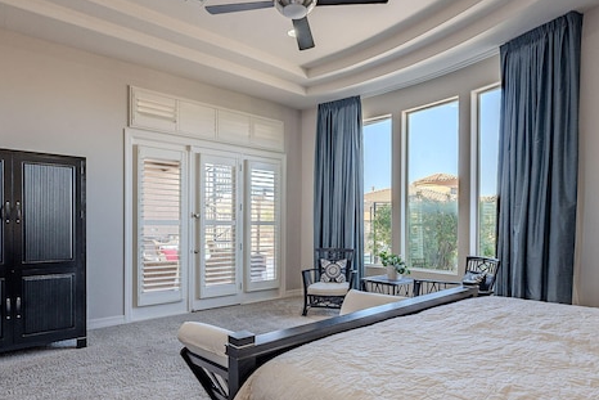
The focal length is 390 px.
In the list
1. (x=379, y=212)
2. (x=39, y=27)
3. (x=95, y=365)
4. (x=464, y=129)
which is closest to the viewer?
(x=95, y=365)

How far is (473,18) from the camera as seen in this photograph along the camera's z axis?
3.94m

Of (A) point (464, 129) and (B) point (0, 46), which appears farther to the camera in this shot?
(A) point (464, 129)

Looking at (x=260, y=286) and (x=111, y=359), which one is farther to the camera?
(x=260, y=286)

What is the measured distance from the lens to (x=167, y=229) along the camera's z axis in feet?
16.2

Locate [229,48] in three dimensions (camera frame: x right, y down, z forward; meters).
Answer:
(-0.83, -1.78, 4.74)

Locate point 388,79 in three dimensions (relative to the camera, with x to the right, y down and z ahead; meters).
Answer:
(1.16, -1.55, 5.15)

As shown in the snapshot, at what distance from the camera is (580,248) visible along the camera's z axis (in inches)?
137

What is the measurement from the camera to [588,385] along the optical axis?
1.14m

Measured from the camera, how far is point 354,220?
18.9 ft

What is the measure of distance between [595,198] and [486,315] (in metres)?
2.18

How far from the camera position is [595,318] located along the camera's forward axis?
2029mm

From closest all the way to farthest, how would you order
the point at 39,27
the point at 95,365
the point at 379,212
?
the point at 95,365, the point at 39,27, the point at 379,212

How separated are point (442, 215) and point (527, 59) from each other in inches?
75.4

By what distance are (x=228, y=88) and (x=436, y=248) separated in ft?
11.8

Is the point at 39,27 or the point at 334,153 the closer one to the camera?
the point at 39,27

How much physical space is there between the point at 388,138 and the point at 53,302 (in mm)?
4573

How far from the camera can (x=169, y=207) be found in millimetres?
4983

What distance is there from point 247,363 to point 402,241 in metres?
4.25

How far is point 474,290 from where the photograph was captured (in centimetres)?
277

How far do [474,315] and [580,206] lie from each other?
222 centimetres

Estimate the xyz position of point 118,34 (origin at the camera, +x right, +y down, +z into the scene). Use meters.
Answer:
(-1.85, -1.68, 4.13)

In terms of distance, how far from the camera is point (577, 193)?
352cm
